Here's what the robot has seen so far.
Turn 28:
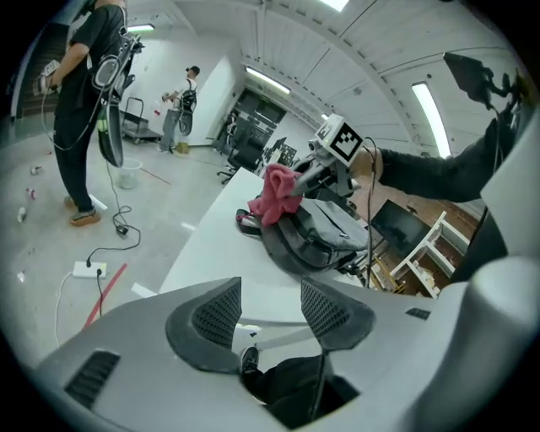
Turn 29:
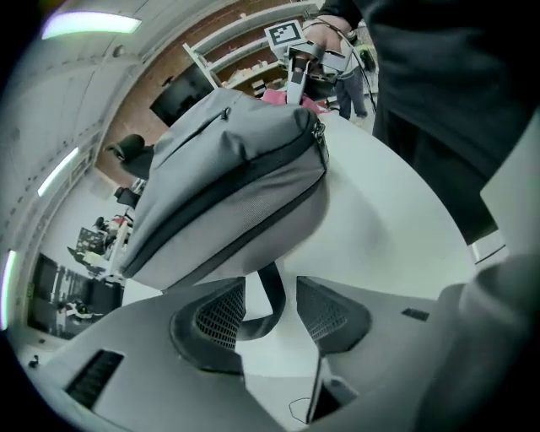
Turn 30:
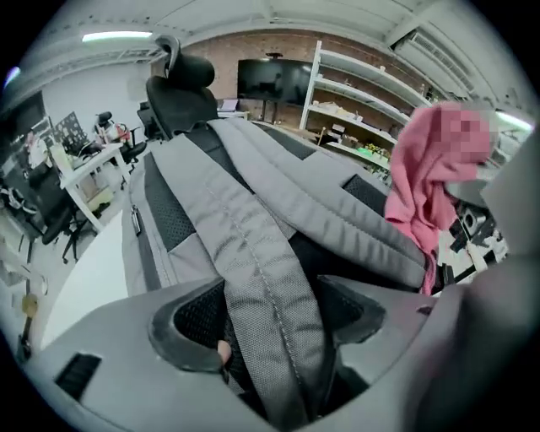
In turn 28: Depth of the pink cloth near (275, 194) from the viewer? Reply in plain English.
The depth is 0.27 m.
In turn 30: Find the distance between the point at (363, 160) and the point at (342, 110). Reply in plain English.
1.08 m or so.
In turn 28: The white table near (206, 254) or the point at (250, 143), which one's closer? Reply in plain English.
The white table near (206, 254) is closer to the camera.
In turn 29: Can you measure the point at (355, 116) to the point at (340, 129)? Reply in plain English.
Approximately 1.96 m.
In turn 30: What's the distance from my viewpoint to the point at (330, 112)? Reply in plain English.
That's 1.47 m.
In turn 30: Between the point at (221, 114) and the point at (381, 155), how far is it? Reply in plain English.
Somewhere around 2.94 m.
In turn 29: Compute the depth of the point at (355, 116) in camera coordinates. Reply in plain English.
I'd estimate 1.35 m.
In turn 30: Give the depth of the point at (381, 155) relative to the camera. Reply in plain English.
1.71 m, roughly.
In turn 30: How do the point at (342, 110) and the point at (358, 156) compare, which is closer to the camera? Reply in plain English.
Should be the point at (342, 110).
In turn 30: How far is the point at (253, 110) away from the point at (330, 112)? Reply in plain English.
Close to 1.57 m.
